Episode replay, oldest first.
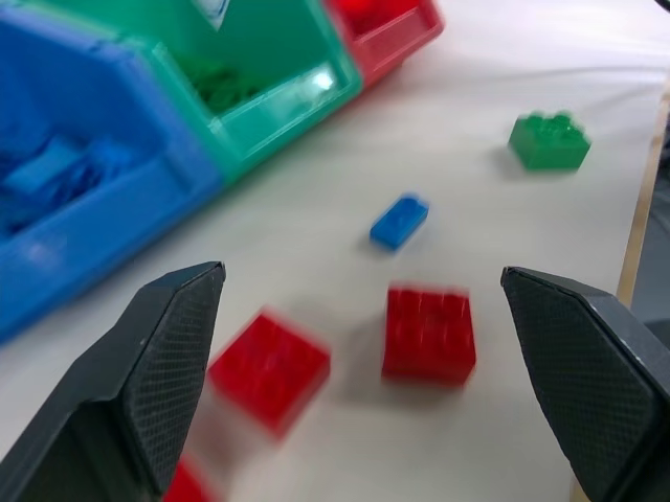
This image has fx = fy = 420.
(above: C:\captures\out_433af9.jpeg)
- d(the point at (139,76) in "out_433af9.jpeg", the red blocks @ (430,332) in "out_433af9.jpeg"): 16 cm
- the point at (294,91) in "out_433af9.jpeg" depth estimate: 23 cm
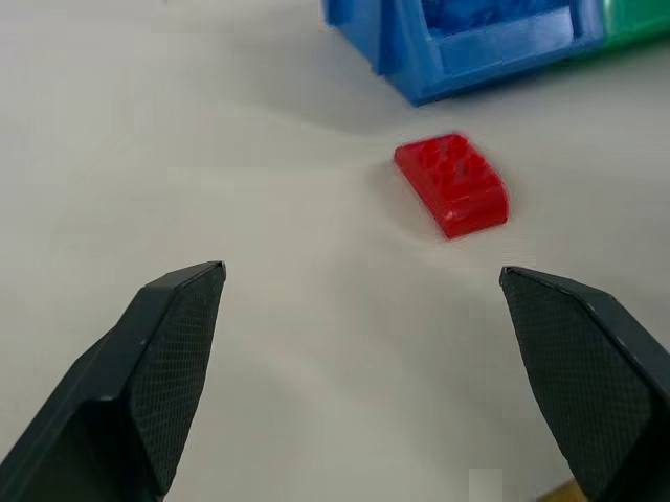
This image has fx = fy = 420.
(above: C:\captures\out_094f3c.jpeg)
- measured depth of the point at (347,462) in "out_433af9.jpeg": 13 cm
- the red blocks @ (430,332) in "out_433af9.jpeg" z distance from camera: 15 cm
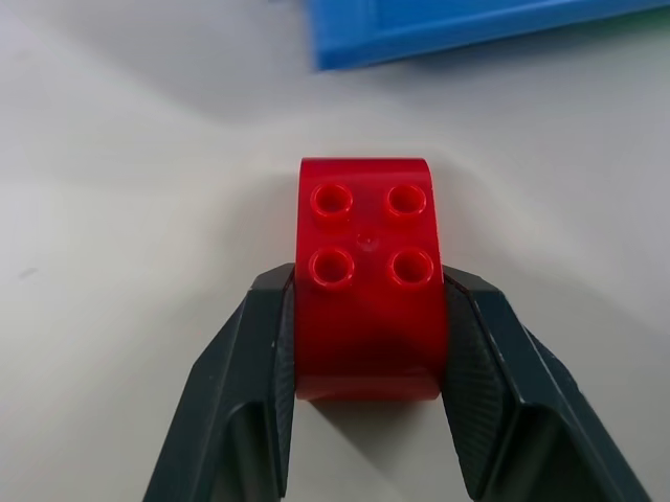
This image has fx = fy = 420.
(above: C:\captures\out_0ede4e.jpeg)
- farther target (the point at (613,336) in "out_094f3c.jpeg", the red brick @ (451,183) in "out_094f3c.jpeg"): The red brick @ (451,183) in "out_094f3c.jpeg"
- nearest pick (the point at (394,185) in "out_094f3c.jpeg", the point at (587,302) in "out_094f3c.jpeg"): The point at (587,302) in "out_094f3c.jpeg"
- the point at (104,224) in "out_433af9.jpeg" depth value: 15 cm
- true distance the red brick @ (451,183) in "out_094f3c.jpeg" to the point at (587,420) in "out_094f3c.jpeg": 12 cm
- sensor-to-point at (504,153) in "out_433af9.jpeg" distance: 25 cm
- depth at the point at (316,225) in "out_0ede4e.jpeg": 9 cm
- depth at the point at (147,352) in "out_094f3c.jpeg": 6 cm
